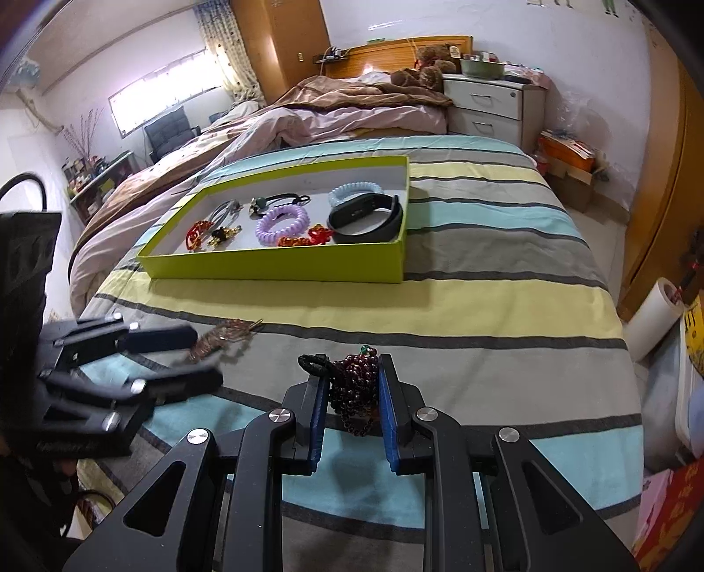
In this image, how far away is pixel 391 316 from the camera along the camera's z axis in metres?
0.162

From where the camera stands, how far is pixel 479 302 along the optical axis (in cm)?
15.5

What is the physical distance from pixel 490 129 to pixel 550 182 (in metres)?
0.428

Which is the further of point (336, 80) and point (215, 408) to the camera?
point (336, 80)

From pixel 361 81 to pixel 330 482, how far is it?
2.105 m

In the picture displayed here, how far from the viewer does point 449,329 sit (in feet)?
0.484

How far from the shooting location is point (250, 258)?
0.187 meters

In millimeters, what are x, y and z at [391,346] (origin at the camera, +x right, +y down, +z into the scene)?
(23, 29, 148)

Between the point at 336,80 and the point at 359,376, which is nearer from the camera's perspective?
the point at 359,376

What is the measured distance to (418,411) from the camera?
0.263 ft

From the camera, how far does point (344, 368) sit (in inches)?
4.45

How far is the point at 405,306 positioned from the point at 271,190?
239mm

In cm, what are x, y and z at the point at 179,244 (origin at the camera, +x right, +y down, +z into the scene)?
(-21.2, -6.3, 28.5)

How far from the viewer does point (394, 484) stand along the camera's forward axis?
0.322 ft

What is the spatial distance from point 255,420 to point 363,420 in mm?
56

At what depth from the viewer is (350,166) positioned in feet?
0.889

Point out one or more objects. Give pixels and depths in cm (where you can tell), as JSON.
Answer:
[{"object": "purple coil band", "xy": [282, 220]}, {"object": "yellow-green box", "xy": [282, 266], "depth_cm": 18.8}, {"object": "black wristband", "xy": [368, 218], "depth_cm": 23.3}, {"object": "dark red bead bracelet", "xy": [354, 390]}, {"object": "striped bedspread", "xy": [506, 308], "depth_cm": 14.7}]
